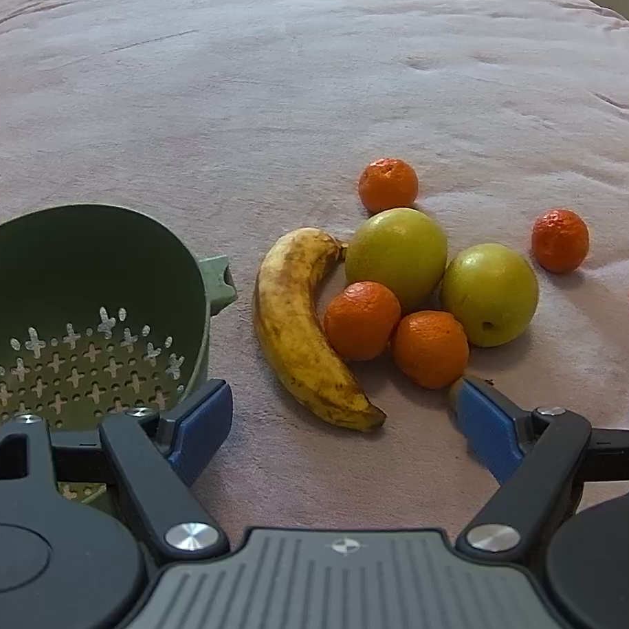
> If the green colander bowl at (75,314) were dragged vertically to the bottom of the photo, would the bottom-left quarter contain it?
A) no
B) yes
B
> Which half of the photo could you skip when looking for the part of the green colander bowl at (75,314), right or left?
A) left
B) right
B
